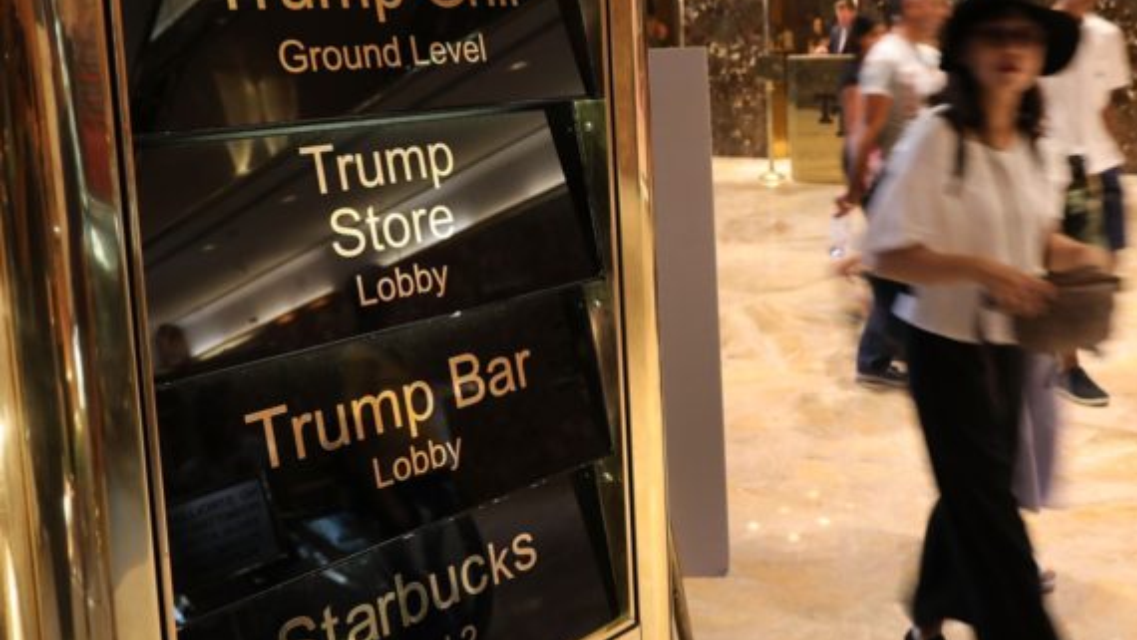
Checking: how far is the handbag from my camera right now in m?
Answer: 4.7 m
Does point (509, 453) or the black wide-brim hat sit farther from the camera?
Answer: The black wide-brim hat
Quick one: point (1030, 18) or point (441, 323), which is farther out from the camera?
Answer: Point (1030, 18)
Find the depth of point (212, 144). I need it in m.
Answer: 3.5 m
